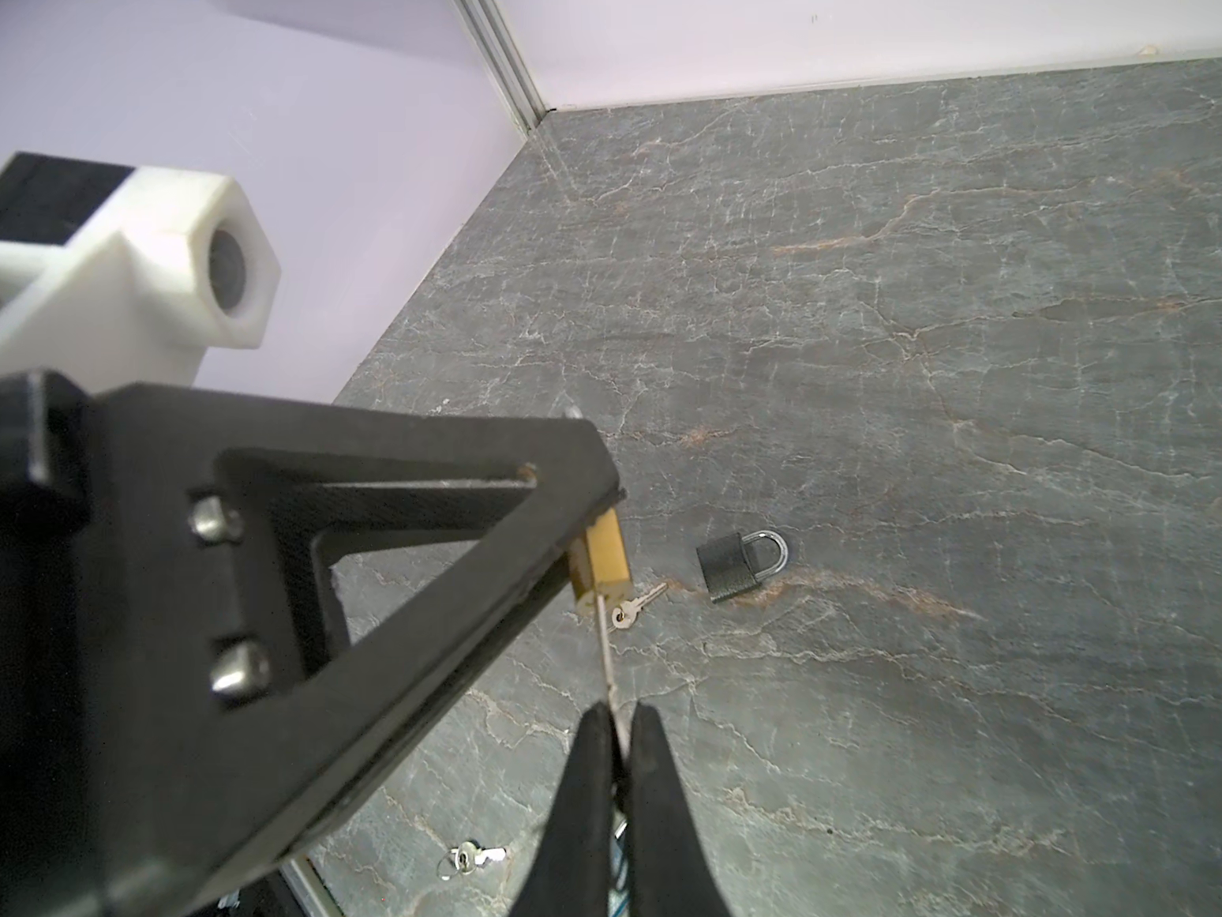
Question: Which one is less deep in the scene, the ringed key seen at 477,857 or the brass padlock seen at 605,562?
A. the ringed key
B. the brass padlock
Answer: B.

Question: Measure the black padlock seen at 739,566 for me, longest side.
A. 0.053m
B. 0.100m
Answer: A.

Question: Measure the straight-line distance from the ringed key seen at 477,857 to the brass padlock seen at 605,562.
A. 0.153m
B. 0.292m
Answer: B.

